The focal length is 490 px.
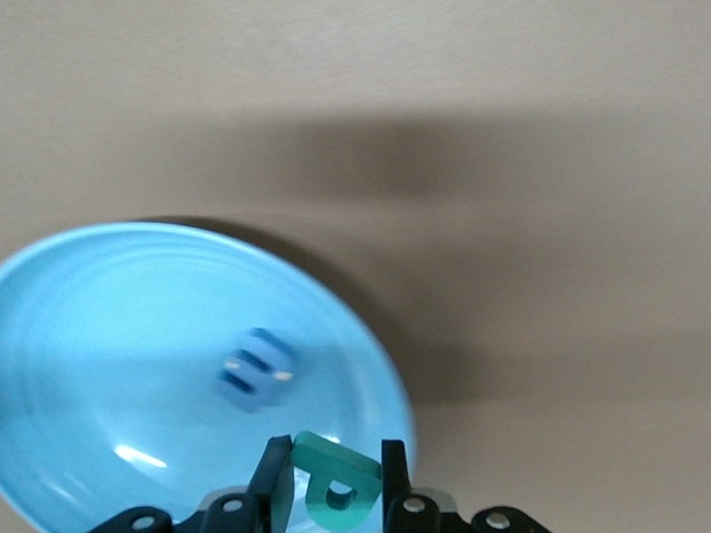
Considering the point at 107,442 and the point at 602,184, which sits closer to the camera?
the point at 602,184

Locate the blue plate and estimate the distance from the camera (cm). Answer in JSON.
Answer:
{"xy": [113, 354], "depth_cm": 21.6}

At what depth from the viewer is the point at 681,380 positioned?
21.0cm

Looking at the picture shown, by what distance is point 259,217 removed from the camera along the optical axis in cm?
19.6

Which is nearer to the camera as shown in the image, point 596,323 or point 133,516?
point 133,516

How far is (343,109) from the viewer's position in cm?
18.1

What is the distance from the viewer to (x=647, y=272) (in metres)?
0.194

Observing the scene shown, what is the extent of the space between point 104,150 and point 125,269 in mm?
47

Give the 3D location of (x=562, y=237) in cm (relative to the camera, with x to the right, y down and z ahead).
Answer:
(8.3, -1.2, 19.2)

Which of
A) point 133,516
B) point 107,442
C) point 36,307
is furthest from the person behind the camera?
point 107,442

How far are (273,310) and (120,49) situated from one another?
112 millimetres

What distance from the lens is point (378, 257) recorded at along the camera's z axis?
0.653 feet

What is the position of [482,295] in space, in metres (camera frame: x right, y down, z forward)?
(0.053, 0.012, 0.202)

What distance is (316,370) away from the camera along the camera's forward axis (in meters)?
0.211

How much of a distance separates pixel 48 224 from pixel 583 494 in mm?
278

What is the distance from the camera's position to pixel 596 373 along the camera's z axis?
212mm

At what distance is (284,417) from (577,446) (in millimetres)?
140

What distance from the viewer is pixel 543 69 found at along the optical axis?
0.172 meters
